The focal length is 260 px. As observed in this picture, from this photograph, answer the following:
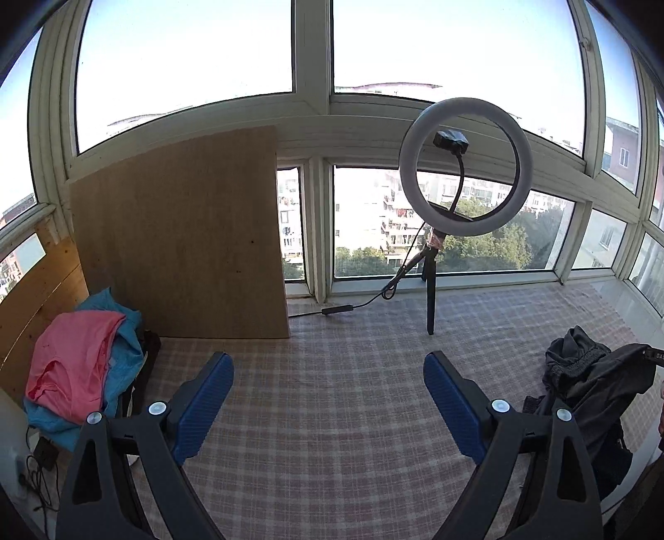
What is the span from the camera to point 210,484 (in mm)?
250

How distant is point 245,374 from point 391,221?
1.459 feet

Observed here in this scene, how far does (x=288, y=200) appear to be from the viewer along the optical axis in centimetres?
50.6

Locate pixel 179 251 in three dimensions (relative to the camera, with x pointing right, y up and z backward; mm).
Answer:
(-280, 56, -420)

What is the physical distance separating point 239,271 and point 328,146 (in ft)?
0.904

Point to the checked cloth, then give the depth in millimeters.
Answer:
(332, 415), 365 millimeters

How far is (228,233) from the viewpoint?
0.416m

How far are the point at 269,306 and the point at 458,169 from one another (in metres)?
0.476

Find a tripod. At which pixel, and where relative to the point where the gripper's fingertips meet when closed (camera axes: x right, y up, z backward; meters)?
(431,284), offset (0.208, 0.030, -0.356)

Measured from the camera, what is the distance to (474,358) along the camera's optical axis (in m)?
0.443

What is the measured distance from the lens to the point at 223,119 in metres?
0.361

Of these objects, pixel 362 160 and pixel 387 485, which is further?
pixel 362 160

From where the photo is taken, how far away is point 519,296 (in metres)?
0.603

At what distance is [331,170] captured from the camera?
467 mm

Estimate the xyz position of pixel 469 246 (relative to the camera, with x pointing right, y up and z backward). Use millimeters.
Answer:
(385, 97, -615)

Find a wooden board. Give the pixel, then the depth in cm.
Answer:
[182,241], 41.3 cm

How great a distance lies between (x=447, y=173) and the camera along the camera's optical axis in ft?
1.616

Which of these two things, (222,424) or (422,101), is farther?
(422,101)

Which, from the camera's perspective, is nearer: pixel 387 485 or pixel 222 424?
pixel 387 485

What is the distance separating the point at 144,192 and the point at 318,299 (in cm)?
44.2
